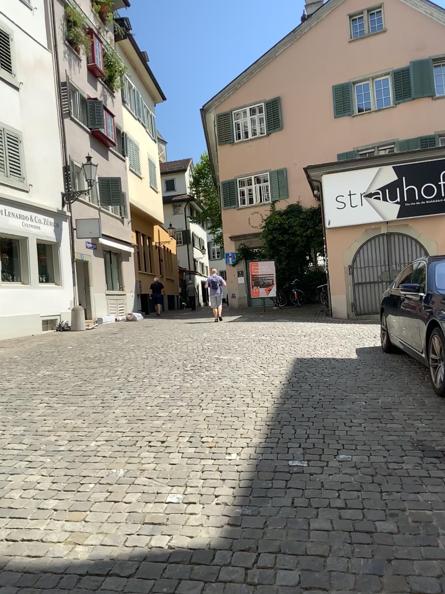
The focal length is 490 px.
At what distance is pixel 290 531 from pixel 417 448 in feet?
4.67

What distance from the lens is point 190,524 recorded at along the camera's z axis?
2.52 meters

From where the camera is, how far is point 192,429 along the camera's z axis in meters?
4.07

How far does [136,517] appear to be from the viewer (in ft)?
8.57

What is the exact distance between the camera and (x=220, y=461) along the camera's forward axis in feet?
10.9

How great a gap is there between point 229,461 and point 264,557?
110 cm

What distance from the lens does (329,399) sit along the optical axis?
15.6ft

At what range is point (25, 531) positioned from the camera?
2.55 metres

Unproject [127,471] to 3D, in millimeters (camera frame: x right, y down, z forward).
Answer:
(-627, 1148, 3234)

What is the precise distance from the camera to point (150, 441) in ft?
12.5

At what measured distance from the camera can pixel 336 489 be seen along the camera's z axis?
9.28ft

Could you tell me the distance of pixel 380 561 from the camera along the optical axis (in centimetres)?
215

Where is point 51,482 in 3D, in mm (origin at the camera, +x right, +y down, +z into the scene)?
(-1101, 1195, 3158)

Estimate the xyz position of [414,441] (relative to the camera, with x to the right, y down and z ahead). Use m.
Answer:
(1.37, 1.04, 3.55)
